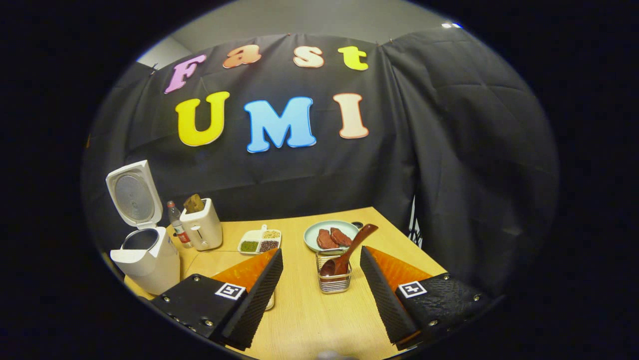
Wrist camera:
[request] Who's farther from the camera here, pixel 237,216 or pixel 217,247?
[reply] Pixel 237,216.
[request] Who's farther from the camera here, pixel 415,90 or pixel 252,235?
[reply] Pixel 415,90.
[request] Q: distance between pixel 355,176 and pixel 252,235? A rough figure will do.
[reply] Approximately 60 centimetres.
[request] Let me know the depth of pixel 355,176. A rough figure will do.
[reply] Approximately 85 centimetres.
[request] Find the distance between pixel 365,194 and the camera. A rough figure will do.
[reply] Approximately 88 centimetres.
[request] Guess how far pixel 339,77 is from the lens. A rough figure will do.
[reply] Approximately 75 centimetres.
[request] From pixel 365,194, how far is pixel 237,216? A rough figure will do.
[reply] Approximately 72 centimetres.
